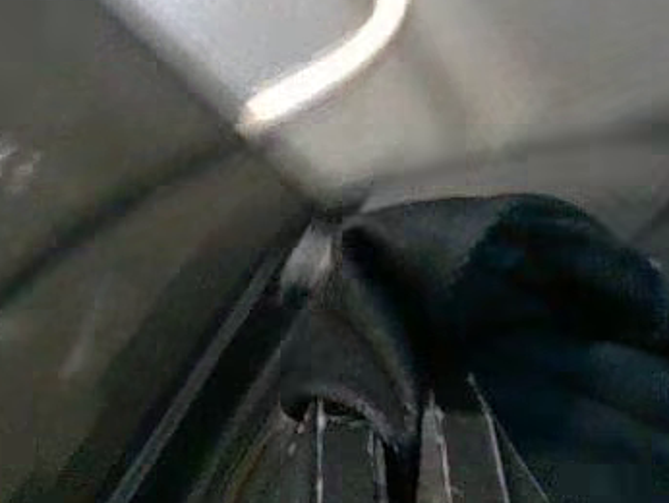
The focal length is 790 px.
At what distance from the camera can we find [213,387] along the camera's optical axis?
0.299 metres

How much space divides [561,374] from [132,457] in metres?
0.217

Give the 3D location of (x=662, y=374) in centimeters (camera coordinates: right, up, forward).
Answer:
(4.4, -1.7, 10.8)

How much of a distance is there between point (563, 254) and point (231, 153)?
0.241 metres

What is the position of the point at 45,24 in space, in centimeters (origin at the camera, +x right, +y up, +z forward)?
(-10.3, 8.1, 27.6)

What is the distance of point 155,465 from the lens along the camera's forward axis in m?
0.286

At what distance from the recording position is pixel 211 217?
0.316m

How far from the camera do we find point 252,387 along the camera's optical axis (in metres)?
0.301

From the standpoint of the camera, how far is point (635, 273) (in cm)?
10.1

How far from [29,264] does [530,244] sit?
21.7 centimetres

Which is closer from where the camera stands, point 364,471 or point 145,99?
point 364,471

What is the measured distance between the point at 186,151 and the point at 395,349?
0.236 m

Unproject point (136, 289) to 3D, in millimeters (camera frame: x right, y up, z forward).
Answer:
(-75, -14, 296)

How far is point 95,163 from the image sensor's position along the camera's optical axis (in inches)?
11.28

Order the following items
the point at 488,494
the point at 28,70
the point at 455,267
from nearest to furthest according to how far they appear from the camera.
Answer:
the point at 488,494
the point at 455,267
the point at 28,70

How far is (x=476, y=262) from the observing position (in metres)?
0.096

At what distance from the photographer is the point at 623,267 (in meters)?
0.100

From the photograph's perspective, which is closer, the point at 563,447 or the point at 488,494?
the point at 488,494

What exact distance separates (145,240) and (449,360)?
8.92 inches

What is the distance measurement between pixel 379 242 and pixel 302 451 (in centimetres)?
2.9

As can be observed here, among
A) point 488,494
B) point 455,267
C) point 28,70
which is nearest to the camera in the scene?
point 488,494

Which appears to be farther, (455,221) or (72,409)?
(72,409)

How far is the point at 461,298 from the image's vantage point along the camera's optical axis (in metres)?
0.095
